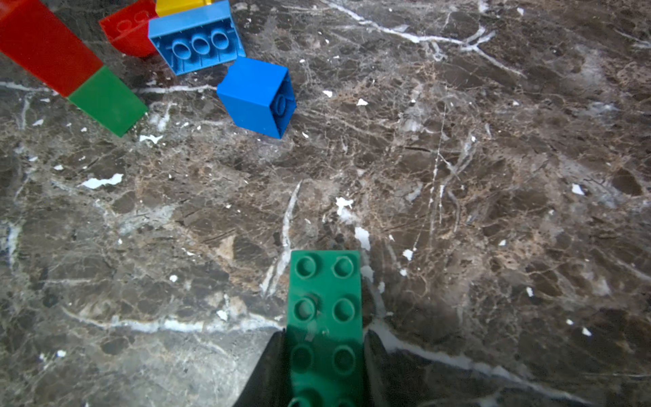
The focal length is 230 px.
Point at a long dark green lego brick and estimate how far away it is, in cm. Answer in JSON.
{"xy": [105, 98], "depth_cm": 16.1}
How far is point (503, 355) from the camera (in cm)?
12.0
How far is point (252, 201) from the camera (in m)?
0.157
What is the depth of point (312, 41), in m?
0.201
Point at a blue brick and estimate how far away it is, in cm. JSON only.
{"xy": [195, 38], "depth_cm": 17.8}
